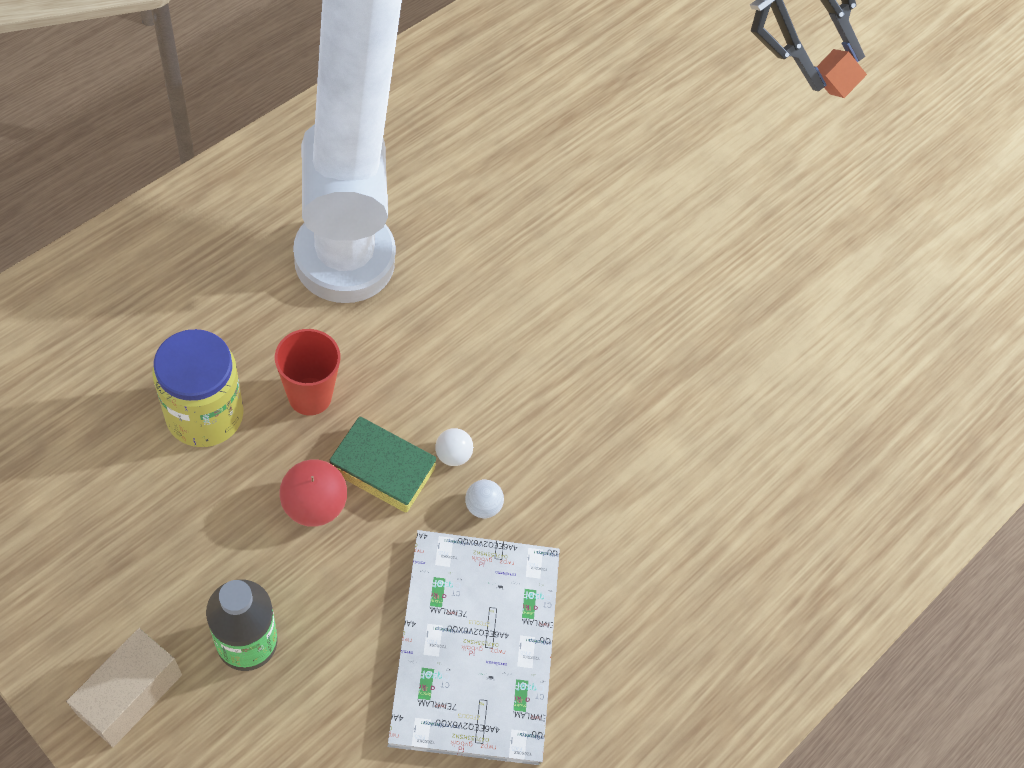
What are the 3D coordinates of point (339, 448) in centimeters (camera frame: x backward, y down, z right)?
(-138.4, 7.2, -19.2)

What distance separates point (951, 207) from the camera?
1684 millimetres

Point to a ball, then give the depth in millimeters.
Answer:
(454, 447), 1388 millimeters

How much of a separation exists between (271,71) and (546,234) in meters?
1.13

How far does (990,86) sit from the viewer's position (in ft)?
5.90

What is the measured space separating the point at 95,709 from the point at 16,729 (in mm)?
770

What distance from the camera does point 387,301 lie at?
151.4 cm

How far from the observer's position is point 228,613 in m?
1.18

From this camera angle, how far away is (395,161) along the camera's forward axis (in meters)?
1.61

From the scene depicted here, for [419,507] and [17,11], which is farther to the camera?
[17,11]

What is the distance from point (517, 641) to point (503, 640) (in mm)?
15

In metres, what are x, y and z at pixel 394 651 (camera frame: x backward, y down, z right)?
(-1.315, 0.282, -0.124)

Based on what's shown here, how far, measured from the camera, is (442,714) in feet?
4.17

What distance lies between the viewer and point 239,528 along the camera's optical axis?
1.36 m

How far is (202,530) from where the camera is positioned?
135.2 cm

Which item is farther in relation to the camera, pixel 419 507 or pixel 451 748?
pixel 419 507

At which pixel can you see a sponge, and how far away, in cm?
(383, 464), 138.1 cm

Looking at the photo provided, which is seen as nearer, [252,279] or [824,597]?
[824,597]

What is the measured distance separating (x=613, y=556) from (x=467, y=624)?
188 millimetres
